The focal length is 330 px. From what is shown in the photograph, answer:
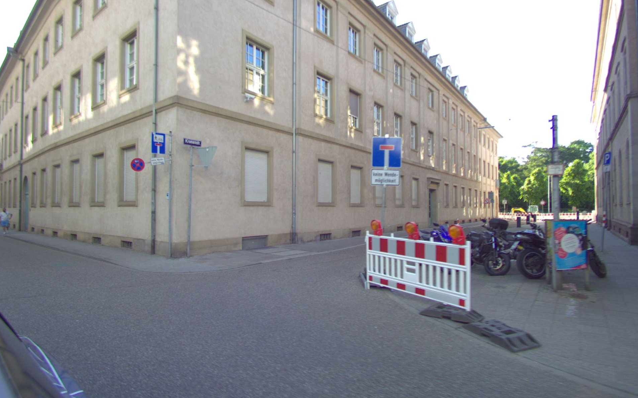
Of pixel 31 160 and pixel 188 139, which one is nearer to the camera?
pixel 188 139

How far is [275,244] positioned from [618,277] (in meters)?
10.5

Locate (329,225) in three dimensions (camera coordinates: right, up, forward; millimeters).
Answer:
(527, -1285, 16463)

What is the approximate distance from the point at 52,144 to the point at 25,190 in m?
9.39

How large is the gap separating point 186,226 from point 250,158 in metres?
3.75

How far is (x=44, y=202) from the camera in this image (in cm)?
1902

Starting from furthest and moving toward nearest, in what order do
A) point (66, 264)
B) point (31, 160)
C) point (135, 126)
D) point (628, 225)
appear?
point (31, 160), point (628, 225), point (135, 126), point (66, 264)

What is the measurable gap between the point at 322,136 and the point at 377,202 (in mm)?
6865

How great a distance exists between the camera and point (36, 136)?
20950mm

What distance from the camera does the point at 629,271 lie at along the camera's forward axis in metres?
7.63

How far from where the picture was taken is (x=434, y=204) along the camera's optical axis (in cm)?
2937

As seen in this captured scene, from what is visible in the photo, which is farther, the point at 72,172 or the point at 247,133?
the point at 72,172

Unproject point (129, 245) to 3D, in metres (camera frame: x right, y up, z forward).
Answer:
(-7.16, -1.72, 12.48)

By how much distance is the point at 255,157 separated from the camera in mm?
13268

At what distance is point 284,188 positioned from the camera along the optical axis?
563 inches

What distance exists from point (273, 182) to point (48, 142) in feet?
48.5

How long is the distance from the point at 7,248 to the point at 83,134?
19.4 ft

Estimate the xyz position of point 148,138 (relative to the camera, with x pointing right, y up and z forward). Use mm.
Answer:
(-5934, 2049, 11496)

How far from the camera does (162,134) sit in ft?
33.1

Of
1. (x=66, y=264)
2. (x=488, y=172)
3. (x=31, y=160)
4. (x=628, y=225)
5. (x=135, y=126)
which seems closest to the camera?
(x=66, y=264)

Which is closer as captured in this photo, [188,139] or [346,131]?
[188,139]

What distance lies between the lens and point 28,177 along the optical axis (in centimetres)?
2273

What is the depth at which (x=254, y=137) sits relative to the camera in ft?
42.7
